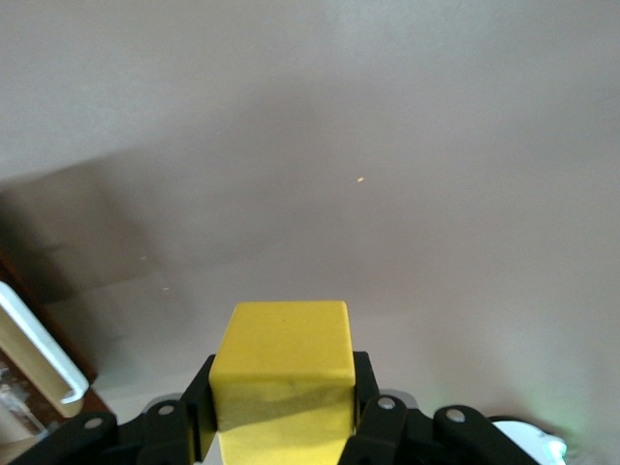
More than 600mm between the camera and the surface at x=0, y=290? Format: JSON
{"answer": false}
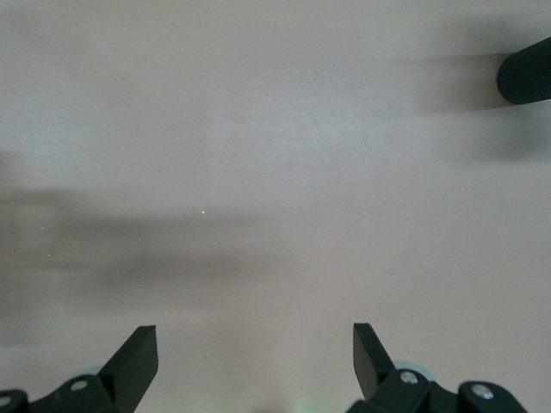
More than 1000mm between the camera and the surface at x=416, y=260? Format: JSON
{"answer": false}
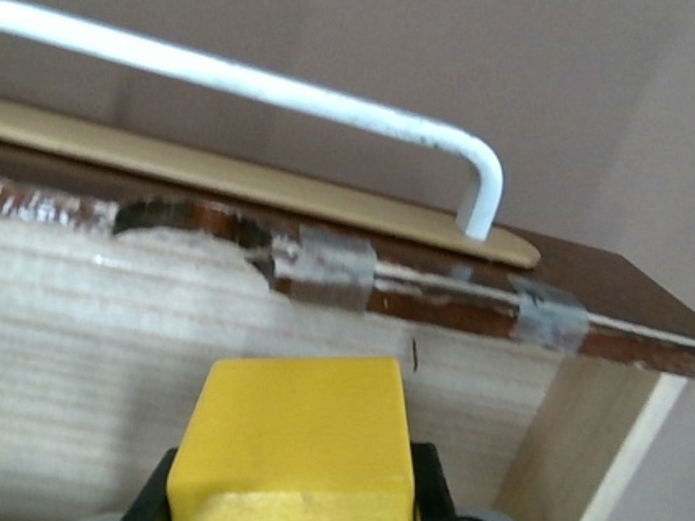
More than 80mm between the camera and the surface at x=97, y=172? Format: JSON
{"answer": true}
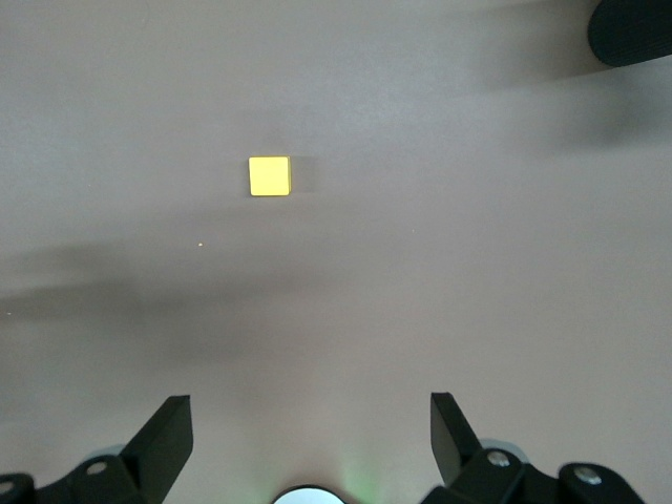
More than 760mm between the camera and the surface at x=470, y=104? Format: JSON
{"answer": false}
